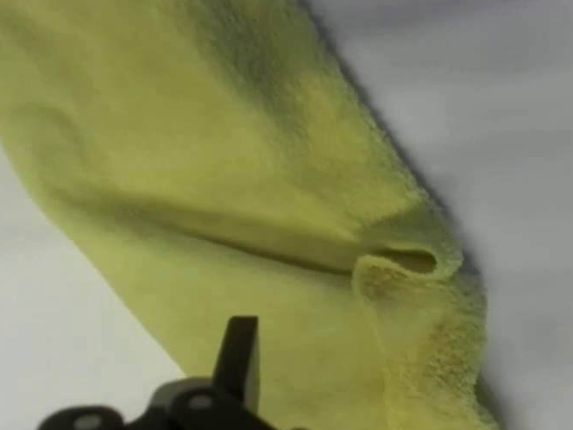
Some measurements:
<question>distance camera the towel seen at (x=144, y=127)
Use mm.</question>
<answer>Approx. 259mm.</answer>
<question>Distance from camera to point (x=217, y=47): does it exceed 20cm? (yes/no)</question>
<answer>Yes.</answer>
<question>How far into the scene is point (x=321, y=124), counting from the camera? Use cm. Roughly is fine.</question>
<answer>Approx. 25cm.</answer>
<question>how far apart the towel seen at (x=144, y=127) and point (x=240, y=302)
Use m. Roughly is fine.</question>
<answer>Approx. 0.08m.</answer>
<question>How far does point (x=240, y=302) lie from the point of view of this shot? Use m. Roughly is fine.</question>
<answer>Approx. 0.28m.</answer>
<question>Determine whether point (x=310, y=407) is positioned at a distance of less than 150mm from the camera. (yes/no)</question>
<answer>No.</answer>
